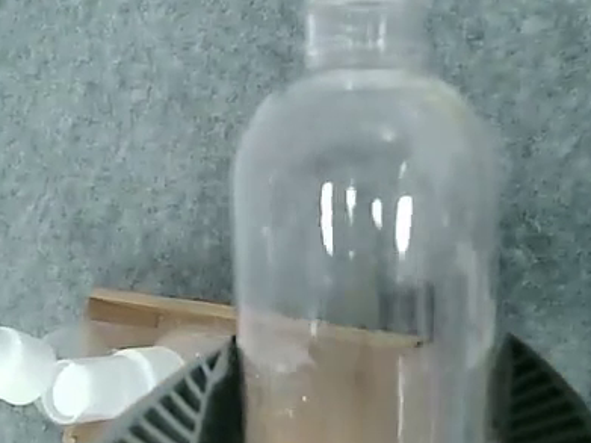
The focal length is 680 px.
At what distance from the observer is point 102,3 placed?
37.2 centimetres

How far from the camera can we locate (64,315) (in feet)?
1.182

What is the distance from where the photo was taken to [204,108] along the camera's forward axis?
333mm

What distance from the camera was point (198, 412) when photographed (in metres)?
0.114

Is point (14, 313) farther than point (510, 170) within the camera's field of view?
Yes

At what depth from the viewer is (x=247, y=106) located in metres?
0.324

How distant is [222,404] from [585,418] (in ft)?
0.202

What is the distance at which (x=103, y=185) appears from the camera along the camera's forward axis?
35.6cm

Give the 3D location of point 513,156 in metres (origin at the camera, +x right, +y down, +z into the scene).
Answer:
(0.086, -0.026, 0.270)

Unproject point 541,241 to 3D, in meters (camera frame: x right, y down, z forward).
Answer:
(0.095, 0.008, 0.261)

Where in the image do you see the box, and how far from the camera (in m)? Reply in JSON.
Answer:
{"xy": [147, 312], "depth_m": 0.311}

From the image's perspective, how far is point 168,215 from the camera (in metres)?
0.335

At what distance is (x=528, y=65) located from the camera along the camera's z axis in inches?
10.80

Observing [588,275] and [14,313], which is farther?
[14,313]

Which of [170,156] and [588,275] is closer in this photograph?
[588,275]

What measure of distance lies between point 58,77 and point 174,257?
0.126 metres

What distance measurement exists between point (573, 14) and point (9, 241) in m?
0.302

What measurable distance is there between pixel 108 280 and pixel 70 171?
0.210 ft

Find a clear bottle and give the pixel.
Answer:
(366,215)
